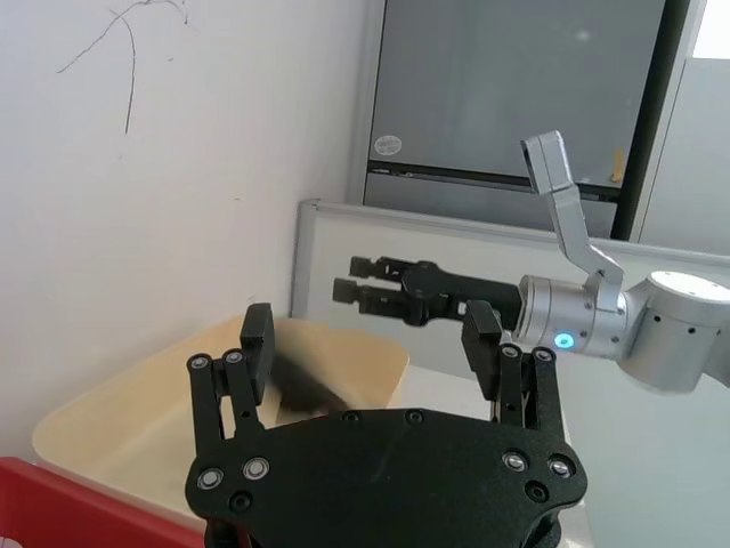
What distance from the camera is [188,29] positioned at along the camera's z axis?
0.523m

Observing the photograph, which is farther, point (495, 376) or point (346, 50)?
point (346, 50)

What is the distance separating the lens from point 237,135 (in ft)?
2.181

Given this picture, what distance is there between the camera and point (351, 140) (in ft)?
3.776

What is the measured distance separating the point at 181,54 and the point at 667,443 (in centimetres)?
96.7

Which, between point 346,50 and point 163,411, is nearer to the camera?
point 163,411

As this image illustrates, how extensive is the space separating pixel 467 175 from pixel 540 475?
3.634 ft

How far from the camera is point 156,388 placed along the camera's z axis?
0.527 metres

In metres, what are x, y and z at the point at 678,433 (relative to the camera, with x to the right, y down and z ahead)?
(0.549, 0.275, 0.777)

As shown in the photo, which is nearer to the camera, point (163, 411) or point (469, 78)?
point (163, 411)

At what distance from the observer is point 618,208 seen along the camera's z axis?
1087 mm

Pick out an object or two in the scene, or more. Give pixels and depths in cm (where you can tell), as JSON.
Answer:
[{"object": "tub", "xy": [137, 421], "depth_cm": 49.4}, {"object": "bag", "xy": [303, 383]}]

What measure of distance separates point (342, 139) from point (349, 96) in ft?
0.342

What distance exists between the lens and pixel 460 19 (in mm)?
1108

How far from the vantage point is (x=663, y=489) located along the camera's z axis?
789mm

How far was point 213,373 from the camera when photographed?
15.4 centimetres

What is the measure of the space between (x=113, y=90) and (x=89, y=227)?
138 mm

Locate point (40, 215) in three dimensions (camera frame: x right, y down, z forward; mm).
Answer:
(-286, -54, 394)
